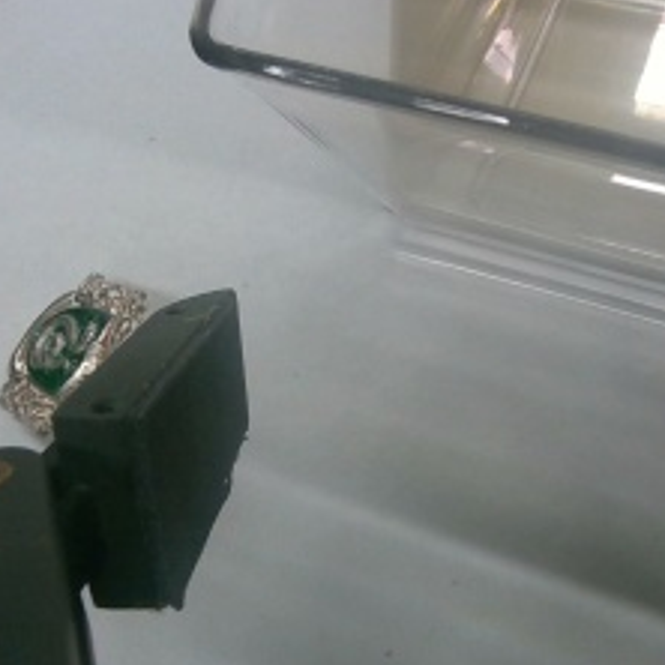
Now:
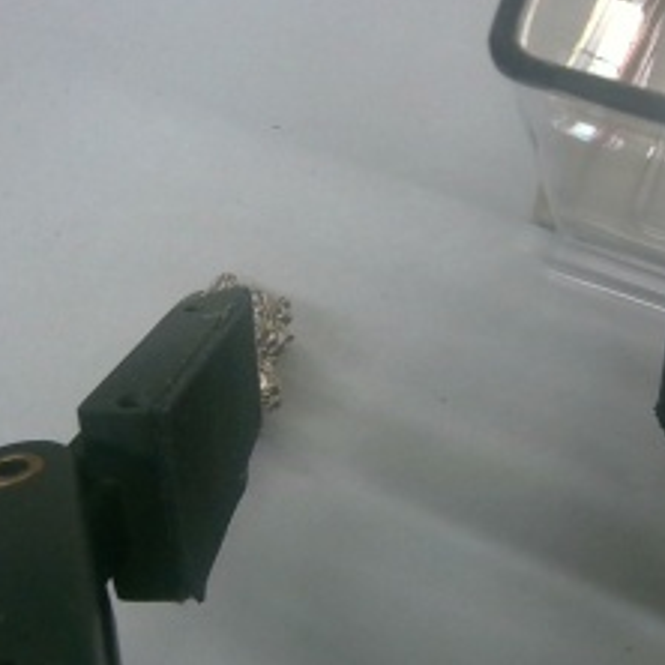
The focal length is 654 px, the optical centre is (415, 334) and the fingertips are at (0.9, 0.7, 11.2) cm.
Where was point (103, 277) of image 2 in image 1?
out of view
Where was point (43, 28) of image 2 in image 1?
out of view
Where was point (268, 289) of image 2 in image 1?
[137, 286]
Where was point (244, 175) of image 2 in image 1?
[119, 185]
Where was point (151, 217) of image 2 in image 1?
[31, 229]
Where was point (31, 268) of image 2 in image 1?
out of view
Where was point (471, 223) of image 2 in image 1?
[326, 213]
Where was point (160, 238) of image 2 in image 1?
[39, 247]
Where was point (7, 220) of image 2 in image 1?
out of view
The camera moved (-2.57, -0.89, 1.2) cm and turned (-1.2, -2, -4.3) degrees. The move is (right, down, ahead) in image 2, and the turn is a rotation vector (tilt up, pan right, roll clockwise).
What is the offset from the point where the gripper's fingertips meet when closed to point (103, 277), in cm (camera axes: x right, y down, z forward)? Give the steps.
In image 1: out of view, so can't triangulate
Estimated depth ~ 14.1 cm
Right of the camera = (x - centre x) * depth / focal length = (103 - 415) * 14.1 / 654 = -6.7 cm
Down from the camera = (y - centre y) * depth / focal length = (277 - 334) * 14.1 / 654 = -1.2 cm
From the fingertips = (right, down, depth) - fingertips = (-6.7, -1.2, 14.1) - (0.9, 0.7, 11.2) = (-7.6, -1.9, 2.9) cm
Between the fingers? no
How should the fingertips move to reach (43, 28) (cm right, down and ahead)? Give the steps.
In image 1: out of view, so can't triangulate
Estimated depth ~ 18.5 cm
Right of the camera ~ -10.6 cm
Down from the camera ~ -8.8 cm
From the fingertips = (right, down, depth) - fingertips = (-10.6, -8.8, 18.5) - (0.9, 0.7, 11.2) = (-11.5, -9.5, 7.3) cm
Between the fingers? no
